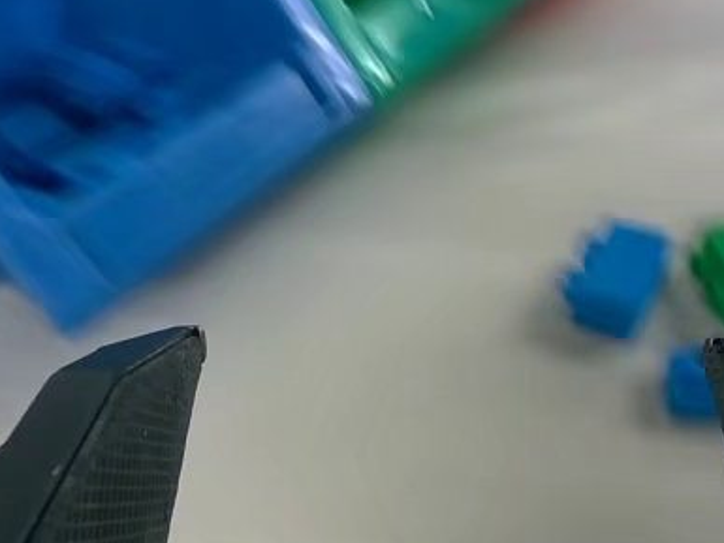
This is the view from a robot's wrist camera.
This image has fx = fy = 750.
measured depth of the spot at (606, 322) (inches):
8
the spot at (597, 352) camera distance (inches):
8
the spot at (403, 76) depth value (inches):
10
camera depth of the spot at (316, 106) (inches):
9
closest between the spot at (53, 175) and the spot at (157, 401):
spot at (157, 401)
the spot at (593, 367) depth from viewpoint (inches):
8
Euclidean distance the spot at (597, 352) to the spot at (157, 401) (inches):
6
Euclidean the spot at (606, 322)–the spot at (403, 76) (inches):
5
